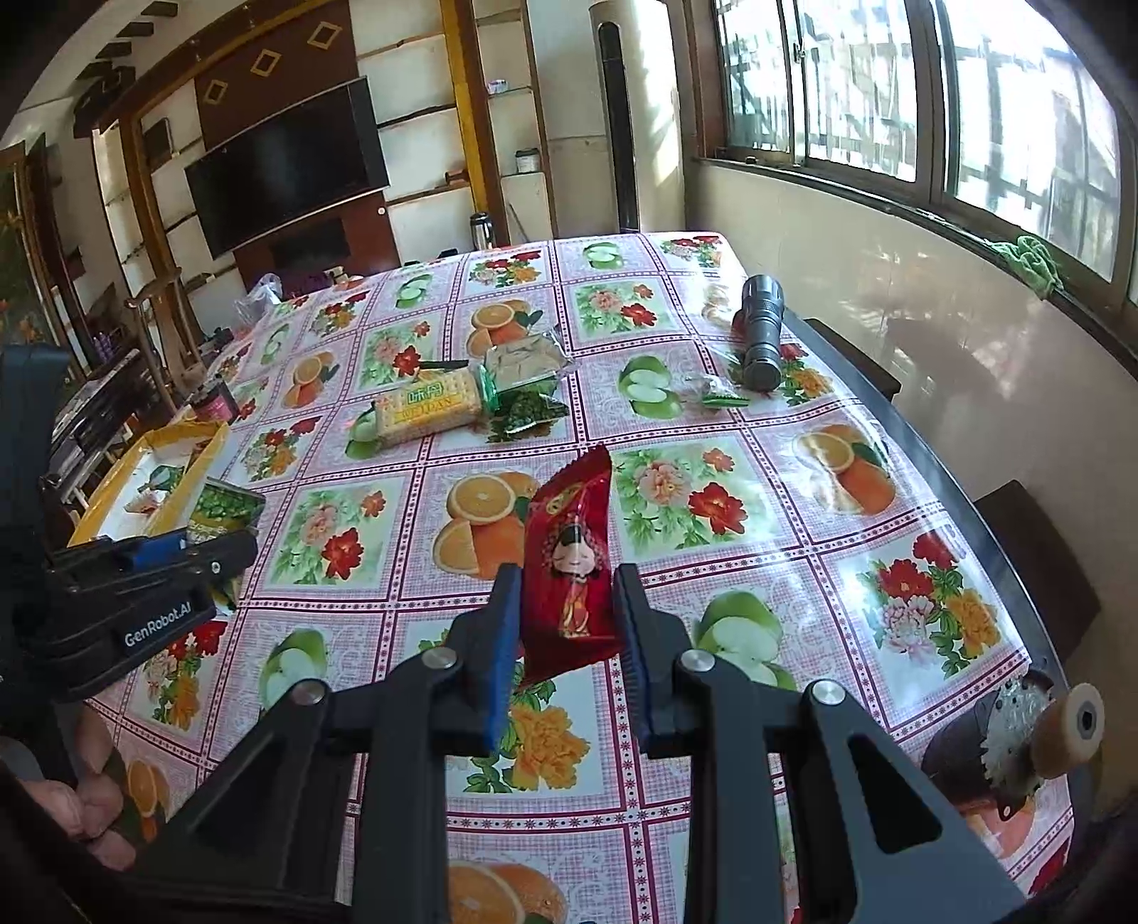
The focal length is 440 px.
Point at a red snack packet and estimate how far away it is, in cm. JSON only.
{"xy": [567, 576], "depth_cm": 10.8}
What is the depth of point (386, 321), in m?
0.475
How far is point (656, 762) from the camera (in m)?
0.156
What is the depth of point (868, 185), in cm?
85.6
